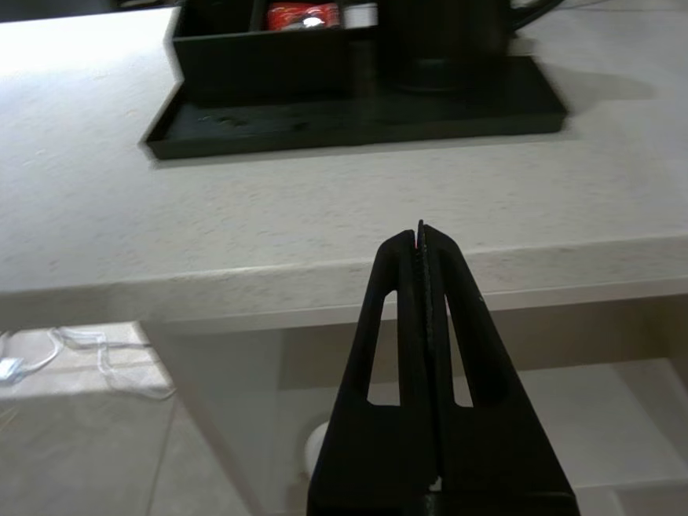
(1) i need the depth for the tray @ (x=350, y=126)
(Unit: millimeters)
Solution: 450 mm
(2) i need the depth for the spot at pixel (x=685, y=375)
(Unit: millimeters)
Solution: 634 mm
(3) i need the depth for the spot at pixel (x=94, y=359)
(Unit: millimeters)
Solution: 1386 mm
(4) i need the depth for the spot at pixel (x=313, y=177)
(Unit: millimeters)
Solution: 404 mm
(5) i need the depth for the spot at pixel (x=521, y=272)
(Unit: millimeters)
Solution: 334 mm
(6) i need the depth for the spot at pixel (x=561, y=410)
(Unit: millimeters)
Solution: 642 mm
